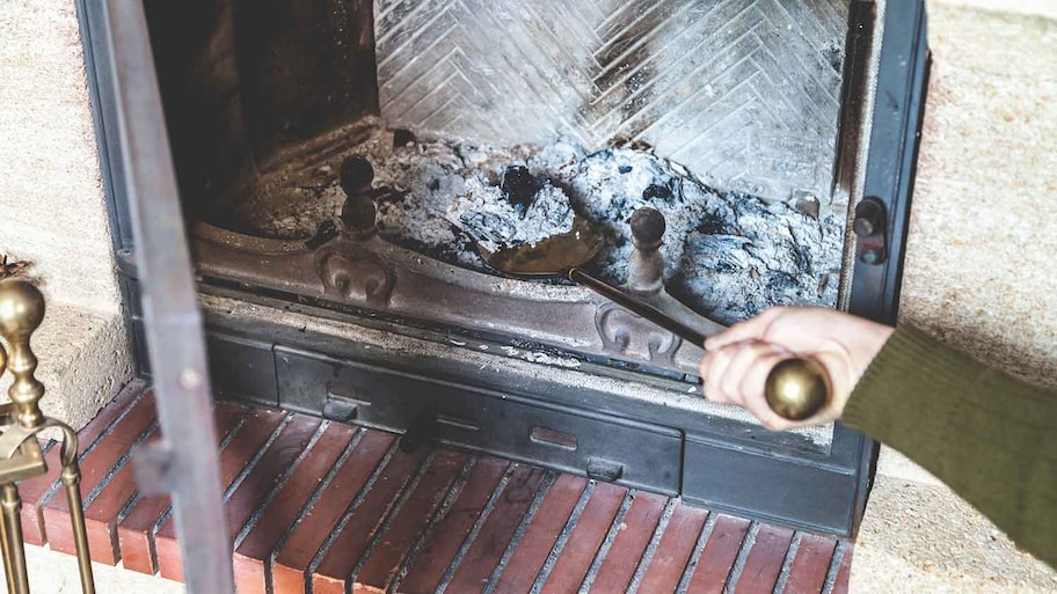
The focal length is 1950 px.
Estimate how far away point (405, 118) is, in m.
2.290
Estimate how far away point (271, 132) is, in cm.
226.6
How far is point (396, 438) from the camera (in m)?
2.163
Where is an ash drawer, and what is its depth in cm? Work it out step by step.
Location: (481, 420)
Edges: (279, 375), (679, 466)
Apparent size = √((679 - 279)² + (466 - 375)²) = 410 px
Actual size ≈ 44.3 cm
Distance = focal length × actual size / apparent size = 1950 × 44.3 / 410 = 210.7 cm
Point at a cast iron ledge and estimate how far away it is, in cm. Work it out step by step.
Location: (443, 298)
Edges: (192, 242), (702, 353)
Apparent size = √((702 - 192)² + (353 - 242)²) = 522 px
Actual size ≈ 55.5 cm
Distance = focal length × actual size / apparent size = 1950 × 55.5 / 522 = 207.3 cm
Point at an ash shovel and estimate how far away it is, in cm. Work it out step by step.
Location: (585, 244)
Edges: (471, 234), (825, 401)
Apparent size = √((825 - 471)² + (401 - 234)²) = 391 px
Actual size ≈ 40.1 cm
Distance = focal length × actual size / apparent size = 1950 × 40.1 / 391 = 200.0 cm
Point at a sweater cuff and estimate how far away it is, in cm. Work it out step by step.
Location: (911, 394)
Edges: (880, 439), (945, 346)
Apparent size = √((945 - 880)² + (439 - 346)²) = 113 px
Actual size ≈ 9.1 cm
Distance = focal length × actual size / apparent size = 1950 × 9.1 / 113 = 157.0 cm
